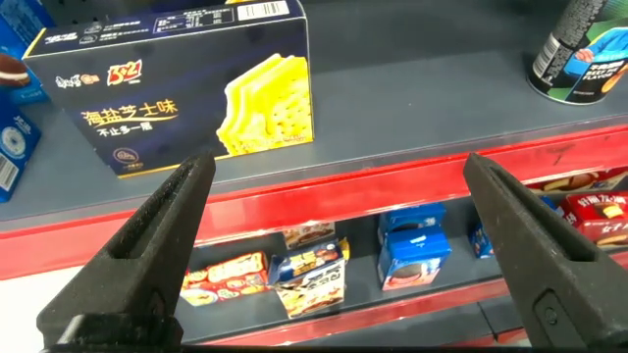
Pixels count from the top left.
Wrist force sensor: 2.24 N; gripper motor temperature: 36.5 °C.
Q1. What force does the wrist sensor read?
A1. 2.24 N

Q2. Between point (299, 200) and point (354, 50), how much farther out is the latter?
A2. 0.095 metres

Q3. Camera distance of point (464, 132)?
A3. 0.274 metres

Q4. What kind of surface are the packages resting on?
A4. They are on dark grey shelves with red front edges.

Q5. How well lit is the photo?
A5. The scene is brightly lit, and the packages are easy to see.

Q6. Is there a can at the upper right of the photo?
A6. Yes, there is a can standing at the upper right.

